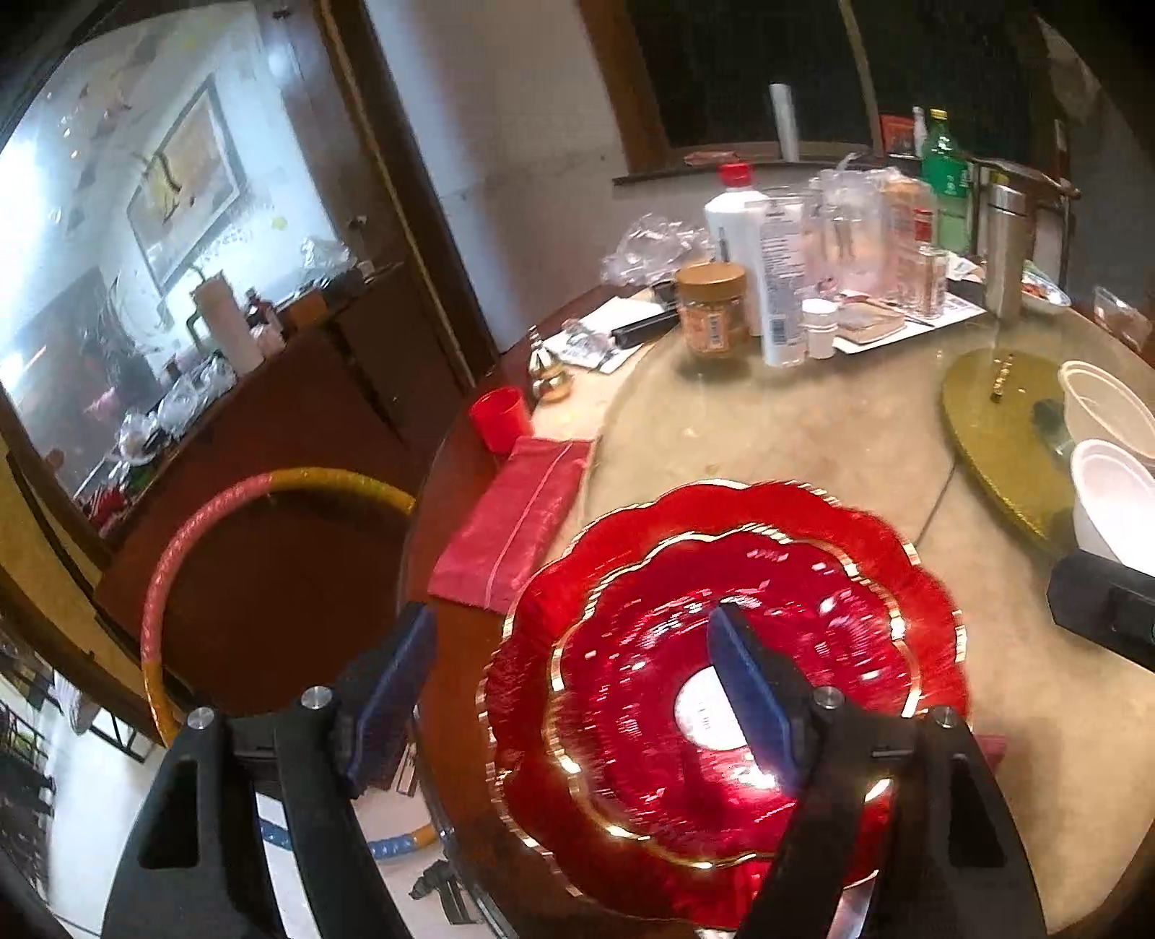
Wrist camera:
### Someone wants to drag the larger red plate near (722, 506) to the red cloth packet. Do they drag it right or left in the picture?
Left

### To reach the red cup, which way would the larger red plate near (722, 506) need to slide across the image, right or left?
Left

### In camera depth, does carrying the smaller red scalloped plate near (650, 651) to the red cup take it farther from the lens or closer to the lens?
Farther

### i need to know: does the red cloth packet go farther from the camera or closer to the camera when it's moved to the larger red plate near (722, 506)?
Closer

